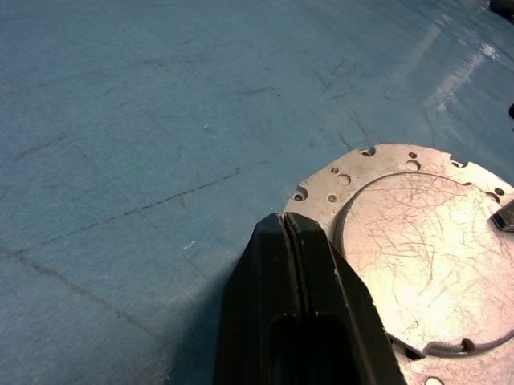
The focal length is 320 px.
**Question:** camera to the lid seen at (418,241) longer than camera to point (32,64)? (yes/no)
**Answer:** No.

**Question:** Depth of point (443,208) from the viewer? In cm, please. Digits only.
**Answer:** 11.3

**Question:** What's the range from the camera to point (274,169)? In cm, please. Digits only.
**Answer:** 15.6

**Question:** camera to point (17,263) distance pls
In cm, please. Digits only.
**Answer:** 9.8

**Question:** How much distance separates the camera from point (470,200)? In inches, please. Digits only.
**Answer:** 4.6

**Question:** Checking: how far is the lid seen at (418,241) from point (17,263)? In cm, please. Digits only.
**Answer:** 12.8

